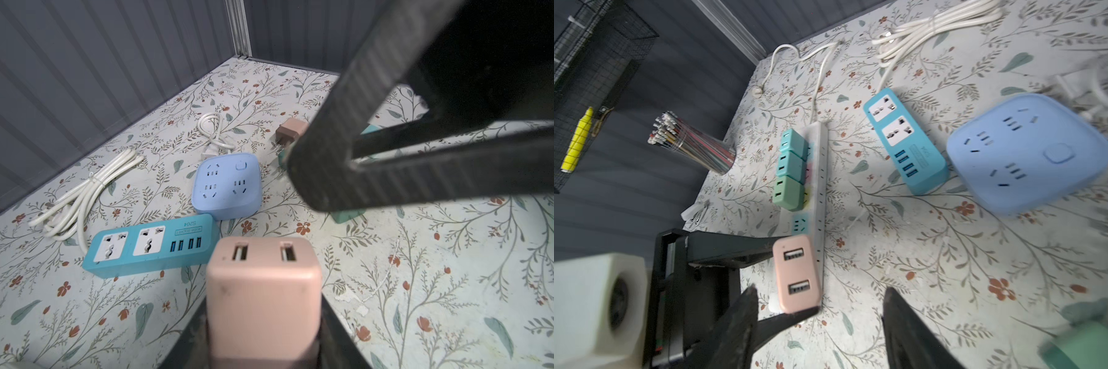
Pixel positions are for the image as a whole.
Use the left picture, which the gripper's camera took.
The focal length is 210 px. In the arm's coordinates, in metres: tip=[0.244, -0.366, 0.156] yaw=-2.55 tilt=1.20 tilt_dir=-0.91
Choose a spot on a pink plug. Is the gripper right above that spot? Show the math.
Pink plug: pixel (264, 288)
Going straight down, the gripper lands at: (260, 304)
Gap right in the picture ≈ 0.006 m
Gap up in the picture ≈ -0.003 m
Picture right, in the arm's axes = (cos(yaw), sin(yaw)) = (cos(-2.55), sin(-2.55)) = (-0.830, -0.558)
Picture up, in the arm's axes = (-sin(yaw), cos(yaw)) = (0.558, -0.830)
Move = gap right · picture right + gap up · picture up = 0.006 · (-0.830, -0.558) + (-0.003) · (0.558, -0.830) = (-0.007, -0.001) m
Goal = tip + move = (0.244, -0.366) + (-0.007, -0.001) = (0.237, -0.367) m
Length of the move = √((-0.007)² + (-0.001)²) = 0.007 m
Lined up (within 0.02 m)? 0.007 < 0.02, so yes
